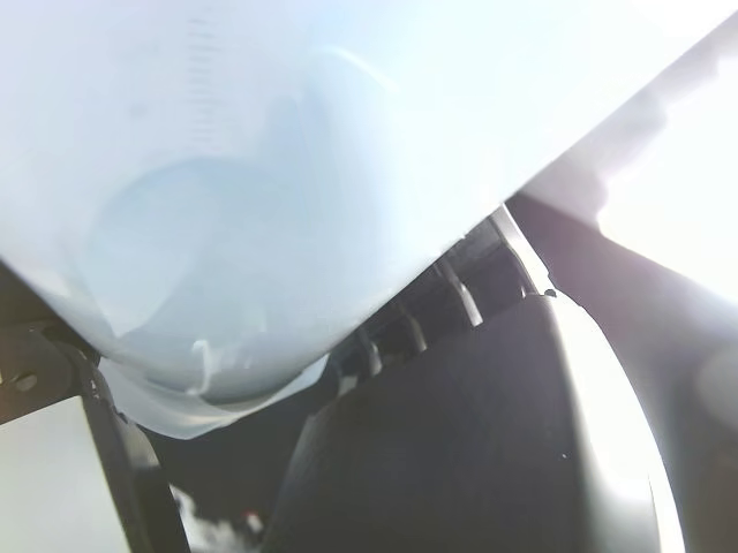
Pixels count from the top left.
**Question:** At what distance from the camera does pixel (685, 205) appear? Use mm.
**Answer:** It's about 373 millimeters away.

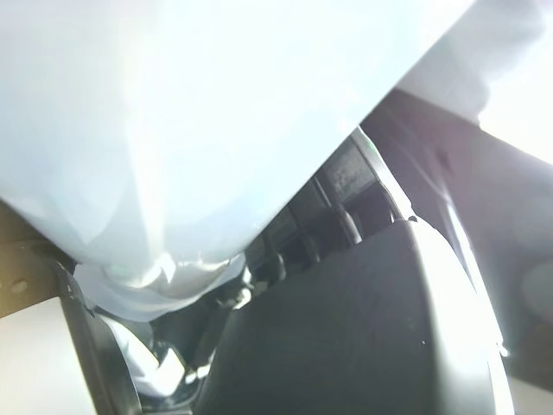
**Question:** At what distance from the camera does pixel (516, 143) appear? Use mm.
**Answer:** It's about 394 millimeters away.

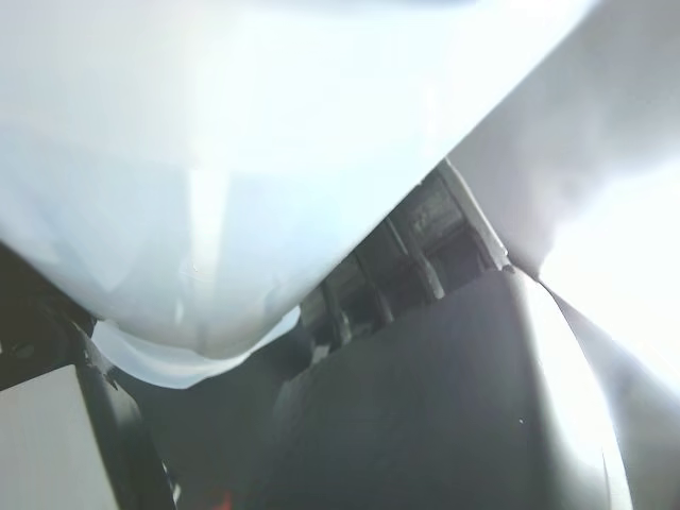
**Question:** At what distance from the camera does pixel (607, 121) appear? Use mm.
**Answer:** It's about 357 millimeters away.

